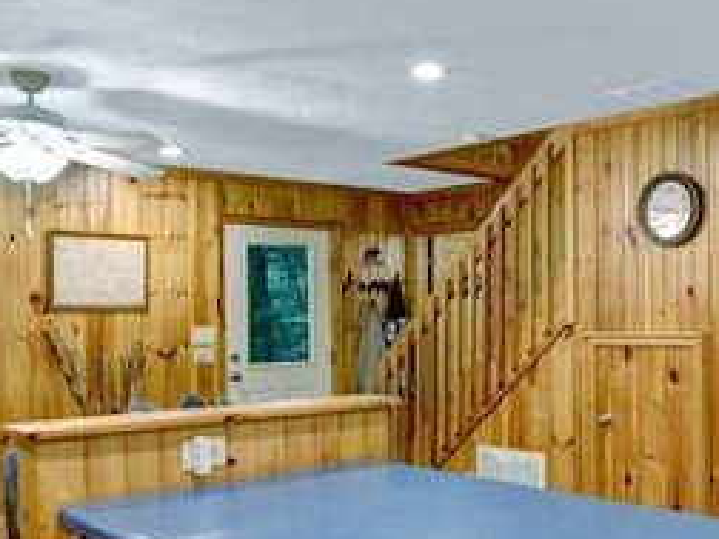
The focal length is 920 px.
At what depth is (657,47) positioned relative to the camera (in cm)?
353

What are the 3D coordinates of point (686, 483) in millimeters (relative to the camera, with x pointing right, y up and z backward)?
(1595, -1049, -4240)

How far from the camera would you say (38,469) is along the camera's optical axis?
7.44ft

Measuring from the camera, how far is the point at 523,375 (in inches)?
203

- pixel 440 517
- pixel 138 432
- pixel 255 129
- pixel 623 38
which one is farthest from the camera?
pixel 255 129

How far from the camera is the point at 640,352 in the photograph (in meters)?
4.52

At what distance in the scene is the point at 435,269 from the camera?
808cm

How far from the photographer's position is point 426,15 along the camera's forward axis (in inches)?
133

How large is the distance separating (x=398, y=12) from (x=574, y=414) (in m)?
2.48

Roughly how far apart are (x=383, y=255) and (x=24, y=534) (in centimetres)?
596

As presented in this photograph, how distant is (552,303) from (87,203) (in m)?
3.32

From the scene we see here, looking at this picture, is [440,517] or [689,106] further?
[689,106]

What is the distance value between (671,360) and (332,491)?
259 cm

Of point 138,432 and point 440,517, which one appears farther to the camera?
point 138,432

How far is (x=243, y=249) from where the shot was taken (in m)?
7.39

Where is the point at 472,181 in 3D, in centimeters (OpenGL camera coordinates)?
(94, 71, -749)

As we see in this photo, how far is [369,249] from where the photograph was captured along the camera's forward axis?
8034 mm

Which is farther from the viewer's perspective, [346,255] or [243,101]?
[346,255]

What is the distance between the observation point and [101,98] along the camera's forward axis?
487cm

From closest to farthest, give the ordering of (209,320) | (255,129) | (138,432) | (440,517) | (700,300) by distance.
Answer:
(440,517) → (138,432) → (700,300) → (255,129) → (209,320)

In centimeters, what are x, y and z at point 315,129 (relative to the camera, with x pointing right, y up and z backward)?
(-22, 79, -550)

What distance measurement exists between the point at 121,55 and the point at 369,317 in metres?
4.31

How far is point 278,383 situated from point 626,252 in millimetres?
3611
